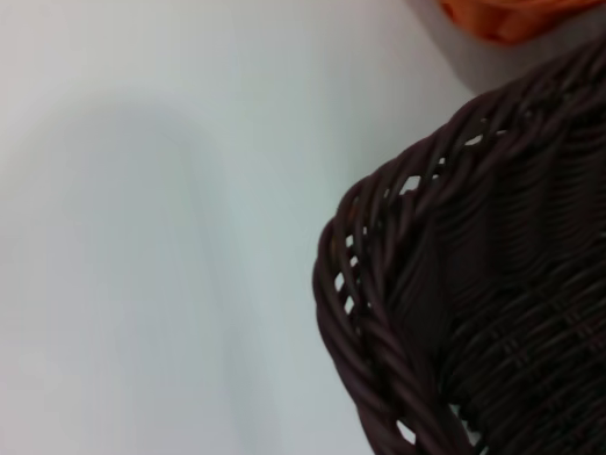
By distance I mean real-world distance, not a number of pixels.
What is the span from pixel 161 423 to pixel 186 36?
147mm

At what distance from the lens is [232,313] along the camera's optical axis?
0.840 ft

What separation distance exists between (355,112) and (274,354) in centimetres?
9.7

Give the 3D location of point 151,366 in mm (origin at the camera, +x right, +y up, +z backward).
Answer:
(-54, -49, -252)

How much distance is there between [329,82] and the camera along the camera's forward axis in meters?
0.27

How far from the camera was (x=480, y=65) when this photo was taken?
27.4 centimetres

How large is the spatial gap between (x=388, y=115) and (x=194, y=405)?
0.423 feet

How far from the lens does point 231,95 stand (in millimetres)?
273

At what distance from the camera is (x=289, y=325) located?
25.5cm

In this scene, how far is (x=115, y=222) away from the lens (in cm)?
26.3

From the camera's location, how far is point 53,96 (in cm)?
27.3

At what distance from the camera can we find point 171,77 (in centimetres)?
27.5

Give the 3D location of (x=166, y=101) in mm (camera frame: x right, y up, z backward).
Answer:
(-53, 49, -273)
